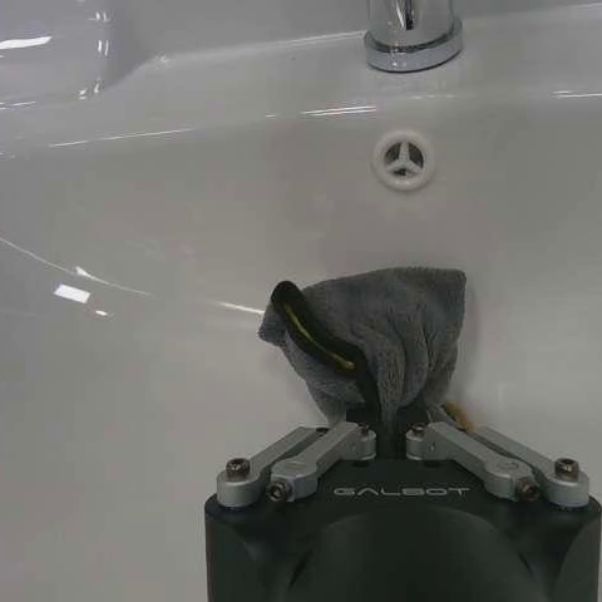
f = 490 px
From the camera's viewpoint, the farther of the chrome drain and the dark grey towel is the chrome drain.
For the chrome drain, the width is 1.1 inches.
